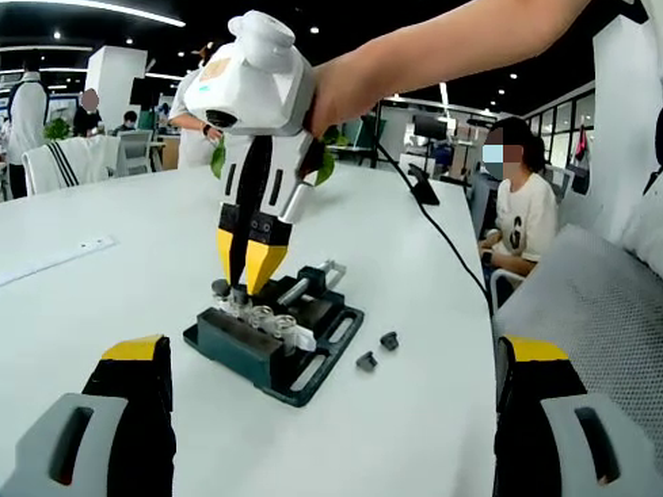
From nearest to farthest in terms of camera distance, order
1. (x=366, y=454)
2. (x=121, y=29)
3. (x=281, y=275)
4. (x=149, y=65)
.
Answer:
(x=366, y=454)
(x=281, y=275)
(x=121, y=29)
(x=149, y=65)

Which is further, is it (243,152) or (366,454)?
(243,152)

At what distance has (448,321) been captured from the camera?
33.2 centimetres

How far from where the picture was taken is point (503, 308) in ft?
1.089

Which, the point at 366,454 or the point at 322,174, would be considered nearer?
the point at 366,454

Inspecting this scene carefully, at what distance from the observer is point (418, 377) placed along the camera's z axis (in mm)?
242

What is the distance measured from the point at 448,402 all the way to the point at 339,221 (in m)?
0.519

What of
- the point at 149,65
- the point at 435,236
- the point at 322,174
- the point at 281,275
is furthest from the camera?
the point at 149,65

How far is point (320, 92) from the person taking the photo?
7.51 inches

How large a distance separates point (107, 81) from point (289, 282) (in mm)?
6476

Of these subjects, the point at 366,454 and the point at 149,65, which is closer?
the point at 366,454

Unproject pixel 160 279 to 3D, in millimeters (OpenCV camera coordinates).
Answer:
(-229, 47, 336)

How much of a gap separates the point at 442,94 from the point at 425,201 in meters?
5.743

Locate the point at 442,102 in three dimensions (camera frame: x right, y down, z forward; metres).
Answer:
(2.497, -3.191, 5.404)

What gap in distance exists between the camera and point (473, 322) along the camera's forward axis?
0.329m

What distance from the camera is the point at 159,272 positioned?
1.155 feet

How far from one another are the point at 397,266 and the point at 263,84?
382mm

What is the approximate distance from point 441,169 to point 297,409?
5.214 meters

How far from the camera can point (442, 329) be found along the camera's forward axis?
31.5 centimetres

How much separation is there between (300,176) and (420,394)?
8.23 inches

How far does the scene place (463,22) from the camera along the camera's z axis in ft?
0.528

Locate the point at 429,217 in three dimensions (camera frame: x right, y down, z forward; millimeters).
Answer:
(275, -84, 771)

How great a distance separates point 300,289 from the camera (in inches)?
11.95
